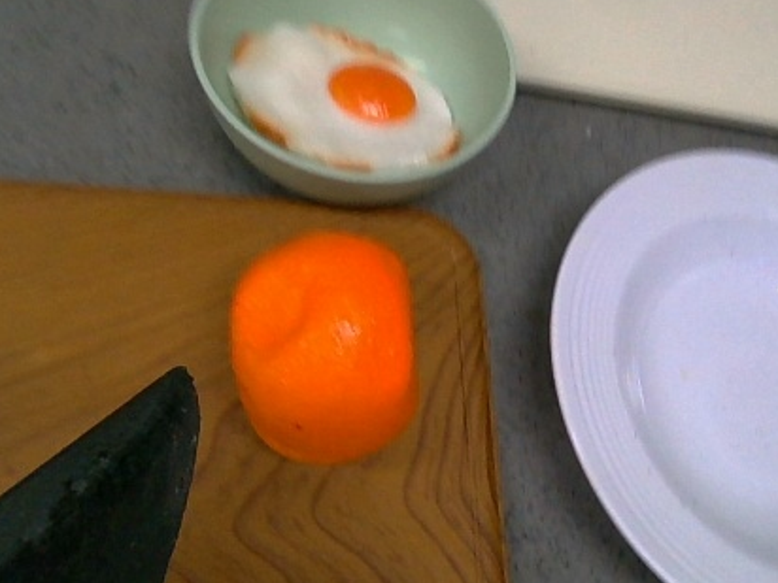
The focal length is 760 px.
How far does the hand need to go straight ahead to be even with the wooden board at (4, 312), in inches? 5.6 inches
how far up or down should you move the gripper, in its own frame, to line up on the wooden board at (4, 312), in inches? down 3.2 inches
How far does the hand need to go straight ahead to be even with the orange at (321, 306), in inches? 4.3 inches
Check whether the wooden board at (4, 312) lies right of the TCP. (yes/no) no
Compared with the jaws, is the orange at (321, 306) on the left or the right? left
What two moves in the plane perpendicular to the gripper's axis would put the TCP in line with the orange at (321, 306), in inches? left 1.7 inches and down 2.2 inches
